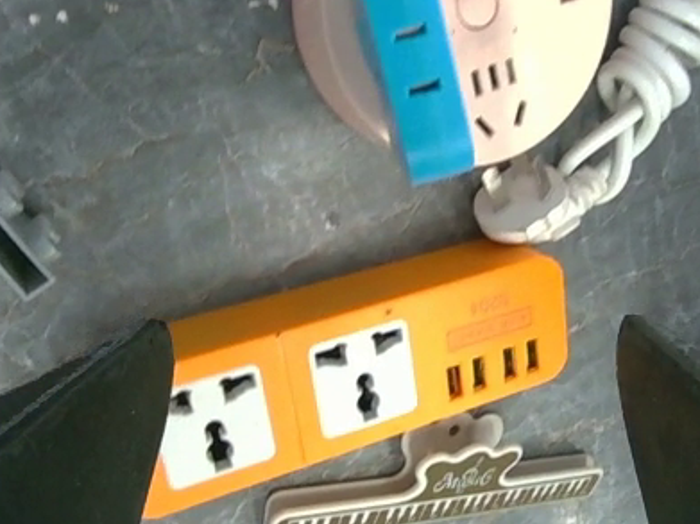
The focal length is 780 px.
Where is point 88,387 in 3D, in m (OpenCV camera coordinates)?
(-0.037, 0.018, 0.112)

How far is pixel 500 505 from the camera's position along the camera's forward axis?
1.059 ft

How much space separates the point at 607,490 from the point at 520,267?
0.502ft

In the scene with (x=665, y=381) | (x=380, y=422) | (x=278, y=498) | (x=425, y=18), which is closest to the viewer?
(x=665, y=381)

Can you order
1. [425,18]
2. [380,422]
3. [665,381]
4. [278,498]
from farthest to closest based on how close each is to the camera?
[278,498]
[380,422]
[425,18]
[665,381]

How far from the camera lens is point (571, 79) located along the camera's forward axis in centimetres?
24.9

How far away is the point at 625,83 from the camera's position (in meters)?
0.267

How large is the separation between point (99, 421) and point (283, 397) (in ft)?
0.431

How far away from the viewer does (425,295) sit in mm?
252

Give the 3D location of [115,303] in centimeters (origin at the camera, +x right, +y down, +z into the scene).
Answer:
(-7.3, 1.3, 24.9)

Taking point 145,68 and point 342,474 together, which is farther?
point 342,474

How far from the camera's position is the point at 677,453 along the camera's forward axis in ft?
0.372

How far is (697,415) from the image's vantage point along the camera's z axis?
0.346 ft

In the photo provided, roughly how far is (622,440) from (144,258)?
0.230 meters

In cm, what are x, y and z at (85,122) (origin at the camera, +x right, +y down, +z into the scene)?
(-7.7, -4.1, 23.0)

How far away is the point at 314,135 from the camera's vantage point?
0.255 metres

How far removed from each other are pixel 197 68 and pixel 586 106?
0.146 meters

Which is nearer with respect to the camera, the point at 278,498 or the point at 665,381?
the point at 665,381

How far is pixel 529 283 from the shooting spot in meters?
0.265

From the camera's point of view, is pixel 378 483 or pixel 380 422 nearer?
pixel 380 422

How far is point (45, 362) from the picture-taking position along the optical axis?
247mm

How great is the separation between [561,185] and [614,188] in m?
0.031

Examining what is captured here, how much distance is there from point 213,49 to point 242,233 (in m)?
0.059
